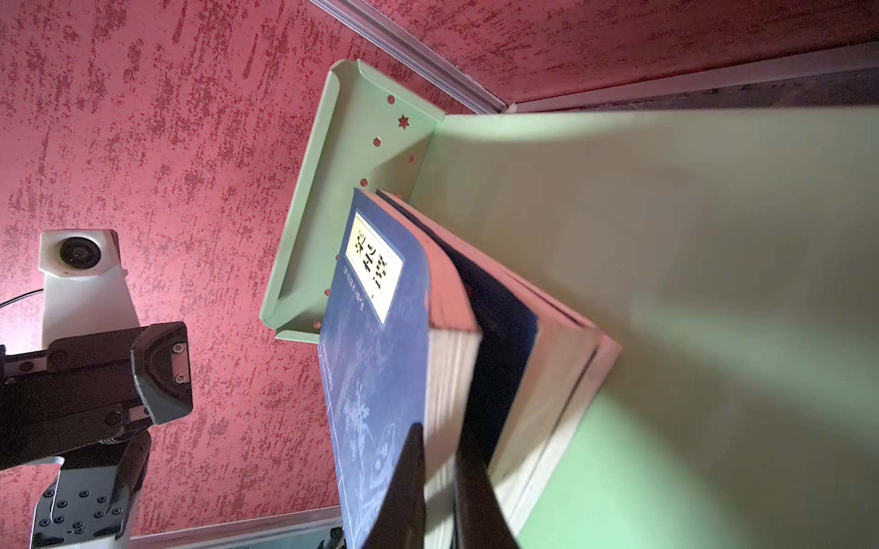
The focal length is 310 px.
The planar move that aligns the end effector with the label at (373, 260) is 1.3 in to the left and 0.8 in up.
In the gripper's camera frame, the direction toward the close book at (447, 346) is up.
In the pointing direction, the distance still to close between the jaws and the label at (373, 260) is 3.2 in.
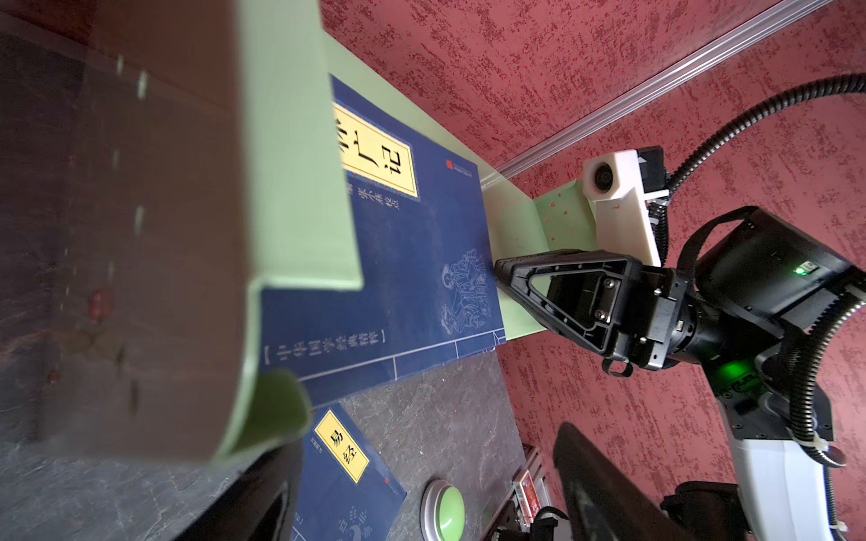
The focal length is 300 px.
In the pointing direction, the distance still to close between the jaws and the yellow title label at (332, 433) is 7.8 in.
